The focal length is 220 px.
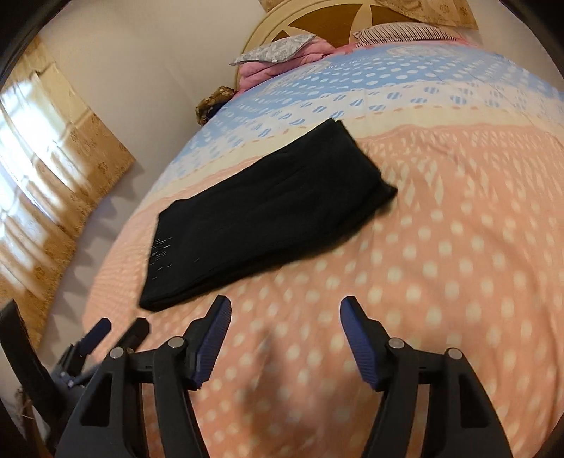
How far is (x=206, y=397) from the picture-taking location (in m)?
0.143

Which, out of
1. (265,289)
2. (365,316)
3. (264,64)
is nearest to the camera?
(365,316)

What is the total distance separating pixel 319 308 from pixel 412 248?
79 millimetres

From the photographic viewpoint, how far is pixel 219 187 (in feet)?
0.874

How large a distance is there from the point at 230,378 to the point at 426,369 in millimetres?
143

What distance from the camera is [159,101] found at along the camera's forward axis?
1359mm

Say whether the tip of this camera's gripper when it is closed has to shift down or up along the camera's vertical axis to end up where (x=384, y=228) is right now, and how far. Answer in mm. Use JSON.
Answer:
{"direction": "up", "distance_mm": 48}

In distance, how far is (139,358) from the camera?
0.066 metres

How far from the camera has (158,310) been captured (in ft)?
0.770

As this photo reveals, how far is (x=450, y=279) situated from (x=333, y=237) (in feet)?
0.317

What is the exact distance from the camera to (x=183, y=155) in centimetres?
67.7

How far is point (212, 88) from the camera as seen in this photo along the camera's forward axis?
1535 mm

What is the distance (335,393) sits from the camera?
0.350 feet

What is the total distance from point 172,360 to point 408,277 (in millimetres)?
135

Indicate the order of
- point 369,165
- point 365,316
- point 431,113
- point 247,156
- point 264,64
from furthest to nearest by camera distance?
point 264,64 → point 247,156 → point 431,113 → point 369,165 → point 365,316

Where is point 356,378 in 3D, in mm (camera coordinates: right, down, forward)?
(43, 79, 106)

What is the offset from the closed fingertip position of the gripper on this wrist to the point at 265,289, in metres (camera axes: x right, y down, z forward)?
(-0.017, 0.002, 0.056)

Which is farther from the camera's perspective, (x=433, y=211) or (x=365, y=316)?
(x=433, y=211)

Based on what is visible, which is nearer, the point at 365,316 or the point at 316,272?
the point at 365,316

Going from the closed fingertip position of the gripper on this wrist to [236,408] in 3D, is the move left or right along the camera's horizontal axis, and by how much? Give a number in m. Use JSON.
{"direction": "left", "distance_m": 0.037}

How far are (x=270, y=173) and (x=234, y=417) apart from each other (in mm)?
236

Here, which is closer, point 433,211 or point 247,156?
point 433,211

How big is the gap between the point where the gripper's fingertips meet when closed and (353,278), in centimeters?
5.5

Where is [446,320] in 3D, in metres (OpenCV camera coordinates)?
(0.092, 0.043, 0.092)

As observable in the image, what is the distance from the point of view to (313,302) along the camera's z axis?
0.515ft

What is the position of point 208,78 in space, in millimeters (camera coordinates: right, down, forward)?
(-677, -1492, 1445)

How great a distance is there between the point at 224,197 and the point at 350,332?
8.23 inches
